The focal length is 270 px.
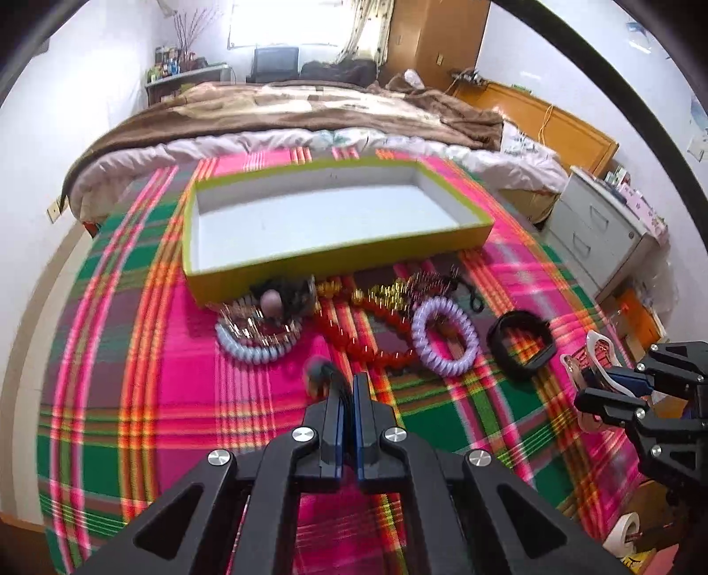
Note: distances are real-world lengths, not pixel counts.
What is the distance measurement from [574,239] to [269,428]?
118.3 centimetres

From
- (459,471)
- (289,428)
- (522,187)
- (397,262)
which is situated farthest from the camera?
(522,187)

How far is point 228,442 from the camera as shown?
12.3cm

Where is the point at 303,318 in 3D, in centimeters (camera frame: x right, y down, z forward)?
(-3.1, 0.6, 17.7)

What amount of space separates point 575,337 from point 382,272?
0.693 ft

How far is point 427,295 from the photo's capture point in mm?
195

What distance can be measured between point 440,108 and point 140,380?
1790 mm

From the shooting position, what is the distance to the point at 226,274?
6.17 inches

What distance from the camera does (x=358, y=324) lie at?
0.18 m

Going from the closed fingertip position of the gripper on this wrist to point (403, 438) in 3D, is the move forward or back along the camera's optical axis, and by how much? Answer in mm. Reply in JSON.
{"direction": "back", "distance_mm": 54}

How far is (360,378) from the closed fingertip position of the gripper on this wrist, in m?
0.02

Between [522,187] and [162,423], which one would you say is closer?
[162,423]

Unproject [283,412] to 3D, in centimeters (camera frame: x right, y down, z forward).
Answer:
(-3.7, 5.7, 13.9)

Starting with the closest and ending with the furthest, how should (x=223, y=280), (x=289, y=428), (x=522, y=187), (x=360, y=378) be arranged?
(x=360, y=378) → (x=289, y=428) → (x=223, y=280) → (x=522, y=187)

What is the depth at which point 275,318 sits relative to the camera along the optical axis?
156mm

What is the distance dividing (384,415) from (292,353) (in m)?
0.09

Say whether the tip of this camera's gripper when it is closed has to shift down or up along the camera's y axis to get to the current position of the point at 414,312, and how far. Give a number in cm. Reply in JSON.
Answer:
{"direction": "up", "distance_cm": 3.3}

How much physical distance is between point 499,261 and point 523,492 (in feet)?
0.85

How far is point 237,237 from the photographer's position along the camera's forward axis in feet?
0.72

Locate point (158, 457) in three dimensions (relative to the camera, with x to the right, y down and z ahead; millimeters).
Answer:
(-107, 82, 106)

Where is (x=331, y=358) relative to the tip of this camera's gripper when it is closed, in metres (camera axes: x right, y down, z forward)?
(-0.012, -0.005, 0.034)

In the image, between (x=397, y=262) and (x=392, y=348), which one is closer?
(x=392, y=348)

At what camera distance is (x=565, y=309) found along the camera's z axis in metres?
0.23

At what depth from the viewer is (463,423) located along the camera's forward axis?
0.480ft

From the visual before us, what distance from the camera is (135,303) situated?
0.17 metres

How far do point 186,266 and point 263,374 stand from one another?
87 millimetres

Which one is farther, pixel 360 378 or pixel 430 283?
pixel 430 283
